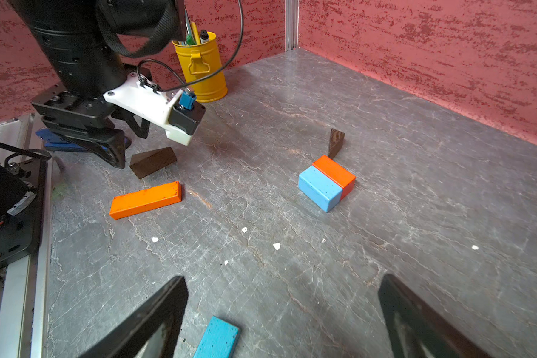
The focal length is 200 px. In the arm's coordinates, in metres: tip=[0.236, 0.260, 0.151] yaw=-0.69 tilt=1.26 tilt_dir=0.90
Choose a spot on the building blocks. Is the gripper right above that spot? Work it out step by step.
Building blocks: at (327, 182)
Going straight down, the gripper lands at: (285, 343)
Error right in the image ≈ 0.059 m
Error up in the image ≈ 0.161 m
Image right, in the arm's axes = (cos(yaw), sin(yaw)) = (cos(-0.69), sin(-0.69)) = (0.771, -0.637)
Image up, in the arm's axes = (-sin(yaw), cos(yaw)) = (0.637, 0.771)
Move = error right · image right + error up · image up = 0.059 · (0.771, -0.637) + 0.161 · (0.637, 0.771) = (0.148, 0.087) m
Goal = tip + move = (0.236, 0.260) + (0.148, 0.087) = (0.384, 0.347) m
Length of the move = √(0.148² + 0.087²) = 0.172 m
Lined up (within 0.02 m)? 0.172 ≥ 0.02, so no
